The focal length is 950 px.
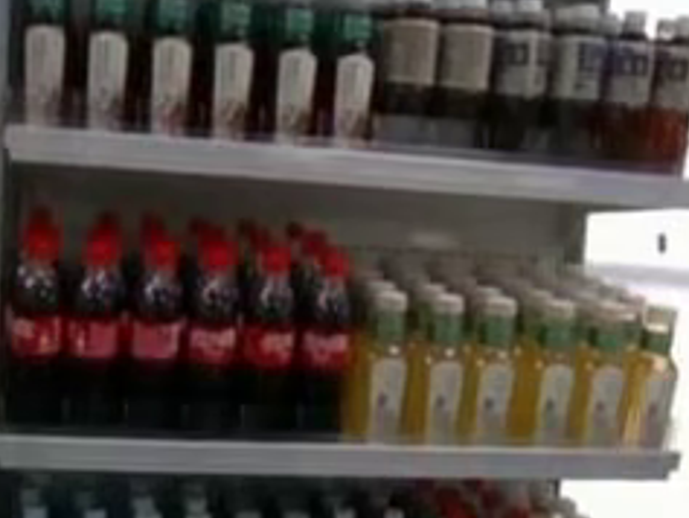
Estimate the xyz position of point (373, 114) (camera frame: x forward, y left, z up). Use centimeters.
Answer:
(122.5, -3.0, 17.5)

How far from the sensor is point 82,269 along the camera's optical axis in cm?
112.5

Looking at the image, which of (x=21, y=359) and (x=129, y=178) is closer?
(x=21, y=359)

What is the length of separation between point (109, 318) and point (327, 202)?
1.630ft

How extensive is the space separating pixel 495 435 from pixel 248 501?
37.3cm

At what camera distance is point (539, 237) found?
164.5 cm

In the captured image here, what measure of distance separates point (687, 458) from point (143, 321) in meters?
1.236

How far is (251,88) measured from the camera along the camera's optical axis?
3.841 feet

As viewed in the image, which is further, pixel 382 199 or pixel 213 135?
pixel 382 199

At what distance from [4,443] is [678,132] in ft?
3.070

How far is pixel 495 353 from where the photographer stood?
123.6cm

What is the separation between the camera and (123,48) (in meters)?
1.106

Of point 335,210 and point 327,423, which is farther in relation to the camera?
point 335,210

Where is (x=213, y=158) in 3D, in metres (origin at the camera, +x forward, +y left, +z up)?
(1.126, 0.157, 0.116)

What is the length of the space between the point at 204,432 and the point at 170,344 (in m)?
0.118

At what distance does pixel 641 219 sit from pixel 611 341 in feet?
1.337

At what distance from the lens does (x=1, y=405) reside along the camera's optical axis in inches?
42.20

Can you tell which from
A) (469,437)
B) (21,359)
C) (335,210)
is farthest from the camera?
(335,210)

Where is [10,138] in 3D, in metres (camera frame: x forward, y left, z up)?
(1.040, 0.374, 0.135)

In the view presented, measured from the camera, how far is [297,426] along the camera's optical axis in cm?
119.3

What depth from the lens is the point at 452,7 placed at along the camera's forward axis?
4.017 feet

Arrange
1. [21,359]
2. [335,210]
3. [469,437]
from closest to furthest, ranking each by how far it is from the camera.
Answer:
1. [21,359]
2. [469,437]
3. [335,210]

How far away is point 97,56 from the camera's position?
1101mm
